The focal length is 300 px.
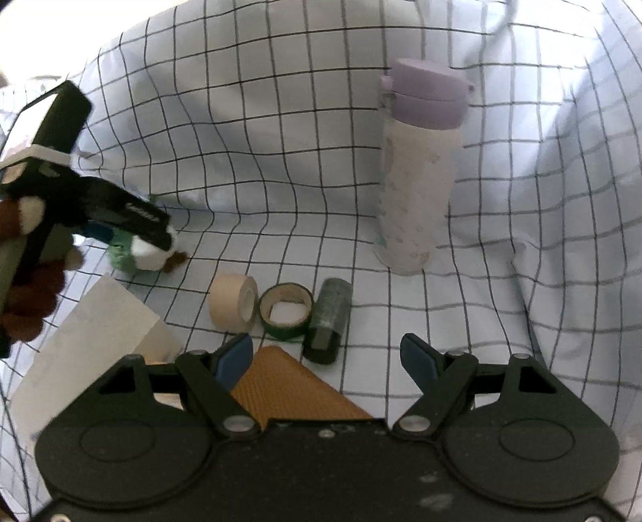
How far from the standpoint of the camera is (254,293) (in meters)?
0.250

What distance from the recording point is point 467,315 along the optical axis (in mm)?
235

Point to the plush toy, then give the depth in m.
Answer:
(137, 253), 0.209 m

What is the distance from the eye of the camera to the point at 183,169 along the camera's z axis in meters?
0.299

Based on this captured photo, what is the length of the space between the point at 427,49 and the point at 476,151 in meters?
0.106

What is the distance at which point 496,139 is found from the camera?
23.5 cm

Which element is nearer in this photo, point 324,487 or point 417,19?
point 324,487

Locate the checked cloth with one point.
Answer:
[281, 161]

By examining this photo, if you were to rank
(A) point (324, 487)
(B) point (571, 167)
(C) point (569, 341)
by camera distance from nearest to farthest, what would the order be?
1. (A) point (324, 487)
2. (C) point (569, 341)
3. (B) point (571, 167)

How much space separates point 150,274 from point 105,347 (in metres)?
0.128

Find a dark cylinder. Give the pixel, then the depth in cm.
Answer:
(329,321), 22.6 cm

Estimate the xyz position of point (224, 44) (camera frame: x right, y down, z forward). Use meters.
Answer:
(-0.098, -0.206, 0.214)

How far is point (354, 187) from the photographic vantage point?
298 mm

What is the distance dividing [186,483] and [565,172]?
0.330 metres

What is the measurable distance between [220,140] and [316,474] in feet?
0.999

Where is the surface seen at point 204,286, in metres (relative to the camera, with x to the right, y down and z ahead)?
(-0.121, 0.022, 0.275)

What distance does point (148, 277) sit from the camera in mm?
282

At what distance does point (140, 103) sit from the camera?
241mm

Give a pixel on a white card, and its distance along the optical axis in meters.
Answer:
[92, 353], 0.166 meters

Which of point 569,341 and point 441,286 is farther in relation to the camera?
point 441,286

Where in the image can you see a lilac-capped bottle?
[417,169]

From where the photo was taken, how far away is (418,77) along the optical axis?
155 millimetres

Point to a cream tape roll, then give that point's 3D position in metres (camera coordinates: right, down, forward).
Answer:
(235,301), at (-0.071, 0.029, 0.219)
